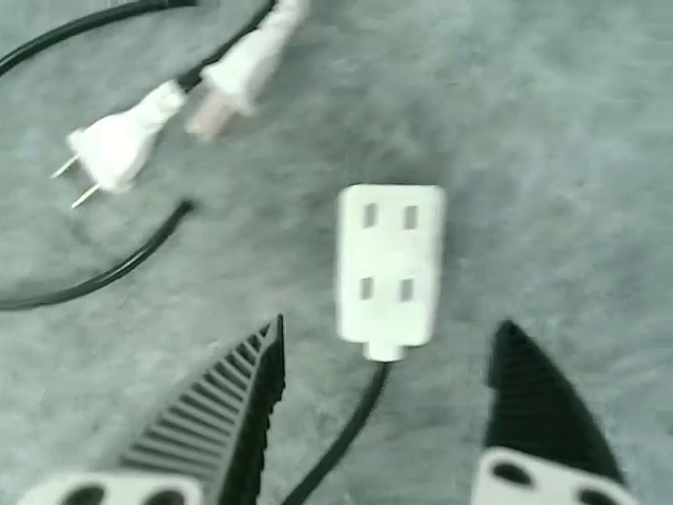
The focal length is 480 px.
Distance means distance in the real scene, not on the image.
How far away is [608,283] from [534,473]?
3.75 inches

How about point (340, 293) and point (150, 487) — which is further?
point (340, 293)

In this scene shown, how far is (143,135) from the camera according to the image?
0.143 meters

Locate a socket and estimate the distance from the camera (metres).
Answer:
[390, 263], 0.145 metres

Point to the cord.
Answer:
[347, 443]

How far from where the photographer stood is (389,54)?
0.465ft

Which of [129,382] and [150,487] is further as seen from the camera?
[129,382]

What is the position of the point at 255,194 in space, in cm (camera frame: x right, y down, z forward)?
(-2.2, -1.6, 14.8)

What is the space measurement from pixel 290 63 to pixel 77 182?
7.7 centimetres

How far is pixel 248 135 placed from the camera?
147mm

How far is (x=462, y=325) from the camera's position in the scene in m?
0.151

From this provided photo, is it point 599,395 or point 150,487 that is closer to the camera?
point 150,487

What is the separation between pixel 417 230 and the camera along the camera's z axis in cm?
14.3

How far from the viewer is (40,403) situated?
0.165 meters

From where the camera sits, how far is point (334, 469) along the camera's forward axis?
156 mm

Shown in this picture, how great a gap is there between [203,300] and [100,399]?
51 mm

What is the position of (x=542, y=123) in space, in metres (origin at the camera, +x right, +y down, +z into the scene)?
(0.064, -0.037, 0.142)

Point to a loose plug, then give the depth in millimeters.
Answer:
(111, 154), 144 millimeters

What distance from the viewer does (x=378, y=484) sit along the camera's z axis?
15.6 cm

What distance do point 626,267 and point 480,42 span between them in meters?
0.081
